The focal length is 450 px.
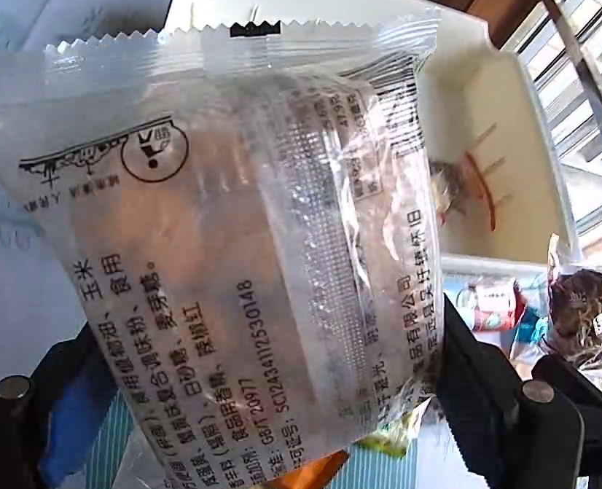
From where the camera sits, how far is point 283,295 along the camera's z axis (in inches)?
3.04

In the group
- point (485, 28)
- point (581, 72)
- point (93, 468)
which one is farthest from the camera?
point (581, 72)

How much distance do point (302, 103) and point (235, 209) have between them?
2.1 centimetres

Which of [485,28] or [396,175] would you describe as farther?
[485,28]

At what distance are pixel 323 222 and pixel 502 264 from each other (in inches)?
9.60

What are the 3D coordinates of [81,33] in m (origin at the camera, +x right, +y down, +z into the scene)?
(-0.205, -0.192, 0.348)

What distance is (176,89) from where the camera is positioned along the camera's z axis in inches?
2.85

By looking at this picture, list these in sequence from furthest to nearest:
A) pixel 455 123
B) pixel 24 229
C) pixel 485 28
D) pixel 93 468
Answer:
pixel 455 123, pixel 485 28, pixel 24 229, pixel 93 468

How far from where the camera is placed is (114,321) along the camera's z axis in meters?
0.07

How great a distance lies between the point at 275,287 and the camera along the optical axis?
7.6 centimetres

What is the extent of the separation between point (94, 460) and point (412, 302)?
0.26 metres

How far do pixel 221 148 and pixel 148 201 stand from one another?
0.01 m

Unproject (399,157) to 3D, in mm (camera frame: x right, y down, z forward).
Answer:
(19, -16, 82)

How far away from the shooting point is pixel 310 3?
36.0 centimetres

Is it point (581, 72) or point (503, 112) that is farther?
point (581, 72)

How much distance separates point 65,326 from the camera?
273mm

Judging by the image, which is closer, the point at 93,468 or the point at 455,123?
the point at 93,468

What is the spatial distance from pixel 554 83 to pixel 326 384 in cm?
64.9

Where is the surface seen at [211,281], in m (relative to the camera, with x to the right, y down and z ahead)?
(-0.015, 0.006, 0.073)

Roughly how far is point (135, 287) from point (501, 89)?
0.42 metres

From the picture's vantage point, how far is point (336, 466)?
0.28m

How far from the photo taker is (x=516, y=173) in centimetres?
36.8

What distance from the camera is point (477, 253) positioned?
38.2 centimetres
